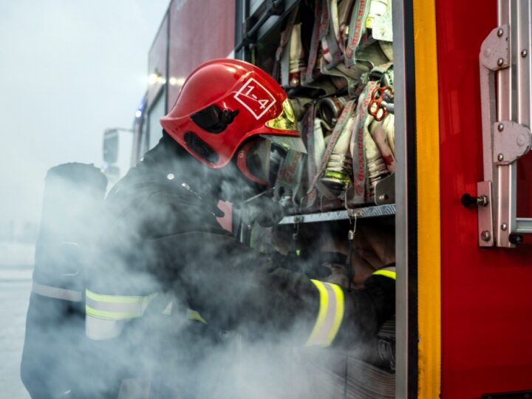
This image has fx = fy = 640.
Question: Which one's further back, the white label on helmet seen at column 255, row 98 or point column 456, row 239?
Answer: The white label on helmet seen at column 255, row 98, I'd say.

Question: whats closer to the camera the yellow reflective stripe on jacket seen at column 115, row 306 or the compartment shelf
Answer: Pretty sure it's the yellow reflective stripe on jacket.

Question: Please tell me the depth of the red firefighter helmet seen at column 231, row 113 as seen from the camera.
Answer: 1.53 m or so.

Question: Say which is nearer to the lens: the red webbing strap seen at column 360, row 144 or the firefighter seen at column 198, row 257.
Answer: It's the firefighter.

